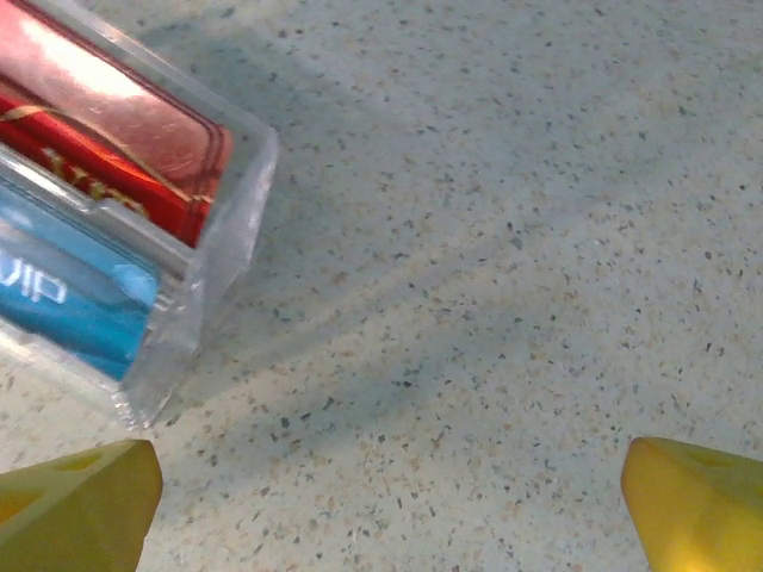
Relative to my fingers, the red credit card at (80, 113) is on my left.
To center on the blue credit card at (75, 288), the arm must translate left.
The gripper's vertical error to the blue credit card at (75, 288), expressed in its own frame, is 2.2 cm up.
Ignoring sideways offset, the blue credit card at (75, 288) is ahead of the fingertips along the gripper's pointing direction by 3.3 cm.
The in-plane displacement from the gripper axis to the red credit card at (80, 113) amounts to 7.1 cm left and 6.2 cm up.
